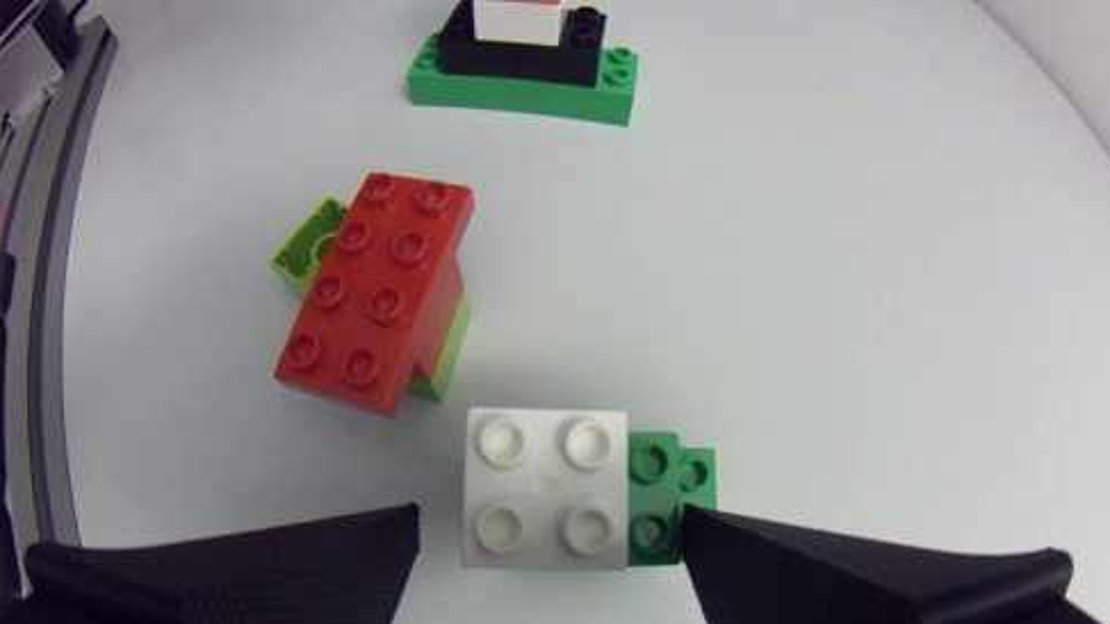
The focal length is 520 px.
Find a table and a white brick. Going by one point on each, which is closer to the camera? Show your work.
Table: pixel (942, 274), depth ≈ 18.8 cm
White brick: pixel (550, 483), depth ≈ 9.9 cm
Depths: 9.9 < 18.8
Closer: white brick
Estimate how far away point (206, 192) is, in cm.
18.6
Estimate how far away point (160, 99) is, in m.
0.210
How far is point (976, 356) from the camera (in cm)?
17.6
